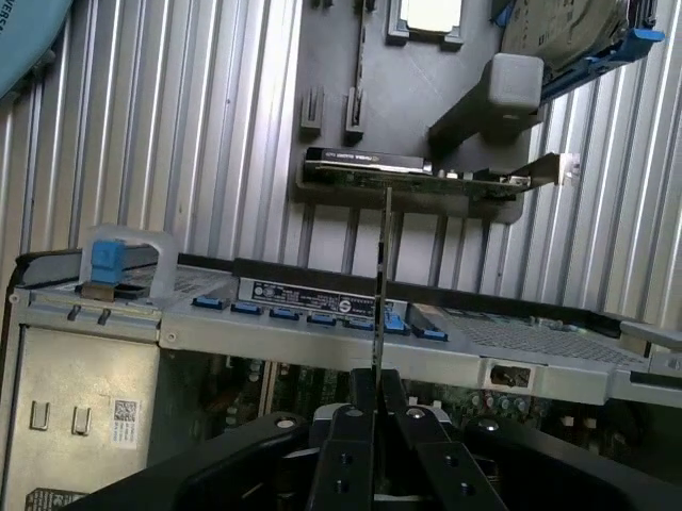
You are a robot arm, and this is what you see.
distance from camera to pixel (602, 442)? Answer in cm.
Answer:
35.8 cm
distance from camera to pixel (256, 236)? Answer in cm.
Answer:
36.8 cm
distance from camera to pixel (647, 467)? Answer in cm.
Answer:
31.3 cm
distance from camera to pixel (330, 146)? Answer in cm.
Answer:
35.5 cm
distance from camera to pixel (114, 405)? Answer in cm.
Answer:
20.5 cm
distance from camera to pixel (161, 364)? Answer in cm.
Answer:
21.0 cm
